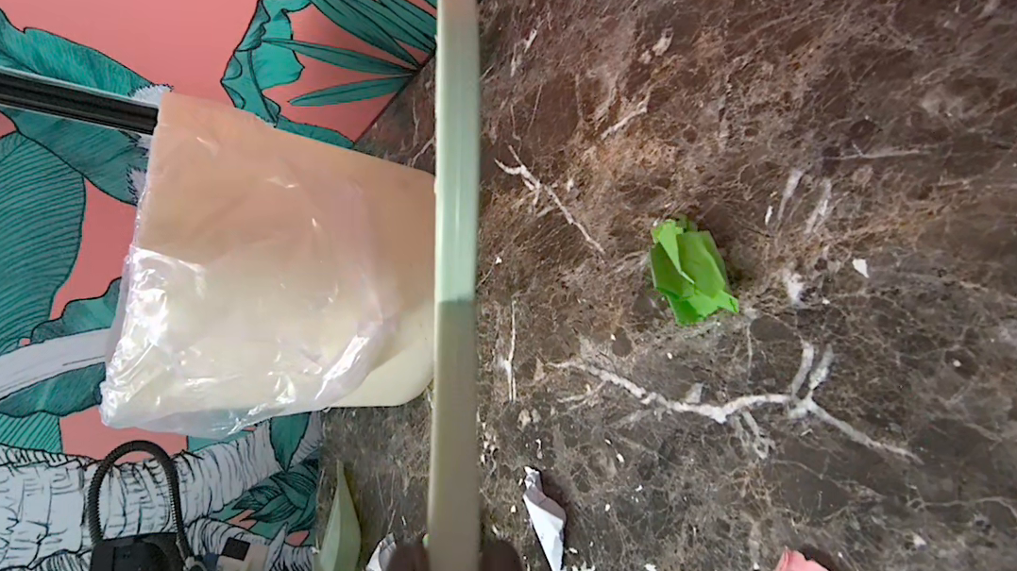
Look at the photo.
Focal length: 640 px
Considering only width, is the green scrap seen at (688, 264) too wide to pass between fingers opened to 0.05 m? Write 1 for yes and 0 for no.

0

Toward which side of the image, left or right, must the green scrap move to be horizontally centred?

Left

